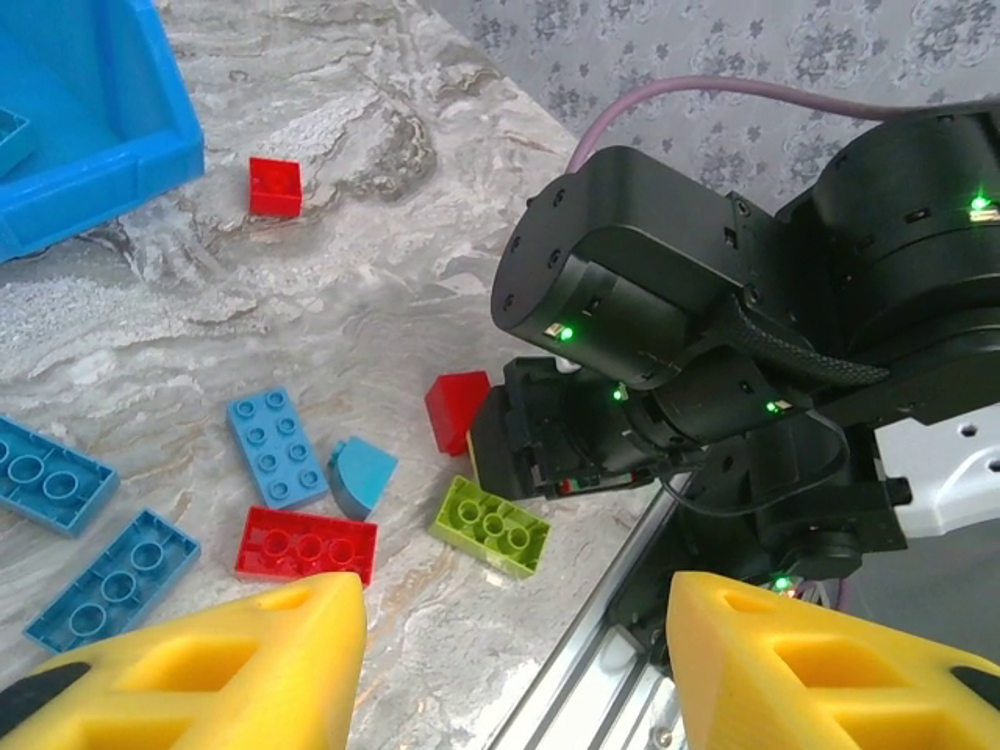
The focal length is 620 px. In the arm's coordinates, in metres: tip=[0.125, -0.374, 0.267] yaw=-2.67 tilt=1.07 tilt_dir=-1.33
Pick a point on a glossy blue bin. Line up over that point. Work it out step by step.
Glossy blue bin: pixel (88, 69)
Spot straight below the gripper: (309, 712)
Offset right in the picture ≈ -0.195 m
Offset up in the picture ≈ 0.327 m
Picture right, in the arm's axes = (cos(yaw), sin(yaw)) = (cos(-2.67), sin(-2.67)) = (-0.891, -0.454)
Picture up, in the arm's axes = (-sin(yaw), cos(yaw)) = (0.454, -0.891)
Move = offset right · picture right + offset up · picture up = -0.195 · (-0.891, -0.454) + 0.327 · (0.454, -0.891) = (0.322, -0.203) m
Target = tip + move = (0.125, -0.374) + (0.322, -0.203) = (0.447, -0.577) m
Length of the move = √(0.322² + (-0.203)²) = 0.381 m
Already lined up (within 0.02 m)? 0.381 ≥ 0.02, so no
